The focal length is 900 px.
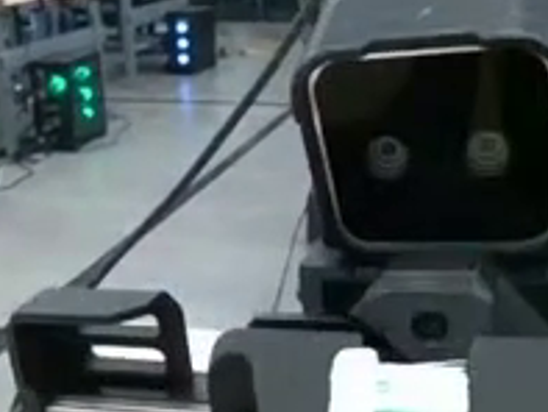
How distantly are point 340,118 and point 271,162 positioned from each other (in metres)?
4.320

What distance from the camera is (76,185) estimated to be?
13.642ft

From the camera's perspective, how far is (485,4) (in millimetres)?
164

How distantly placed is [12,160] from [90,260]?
59.53 inches

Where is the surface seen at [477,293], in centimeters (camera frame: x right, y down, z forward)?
(3.7, 1.6, 16.6)

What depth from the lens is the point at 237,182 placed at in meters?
4.198

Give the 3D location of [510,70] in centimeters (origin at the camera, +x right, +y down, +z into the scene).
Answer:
(4.1, -2.3, 15.9)

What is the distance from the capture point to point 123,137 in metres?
5.008

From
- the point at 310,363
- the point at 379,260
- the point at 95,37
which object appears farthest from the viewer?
the point at 95,37

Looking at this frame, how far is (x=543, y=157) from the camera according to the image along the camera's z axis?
6.54 inches

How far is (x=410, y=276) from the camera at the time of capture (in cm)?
17.5

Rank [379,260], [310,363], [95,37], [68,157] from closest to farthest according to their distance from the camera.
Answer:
[310,363] → [379,260] → [68,157] → [95,37]

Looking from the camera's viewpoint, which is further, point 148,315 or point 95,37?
point 95,37

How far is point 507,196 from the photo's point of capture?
172mm

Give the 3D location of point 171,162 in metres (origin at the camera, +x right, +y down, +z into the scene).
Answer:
(-0.504, -0.202, 4.474)

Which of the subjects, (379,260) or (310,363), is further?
(379,260)

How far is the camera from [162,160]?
453.8 centimetres

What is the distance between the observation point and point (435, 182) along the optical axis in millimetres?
174

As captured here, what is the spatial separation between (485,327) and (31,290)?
2999 mm

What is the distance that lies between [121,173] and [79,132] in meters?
0.677

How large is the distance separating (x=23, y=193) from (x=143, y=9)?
2.269 metres

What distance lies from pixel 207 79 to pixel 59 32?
110.1 cm
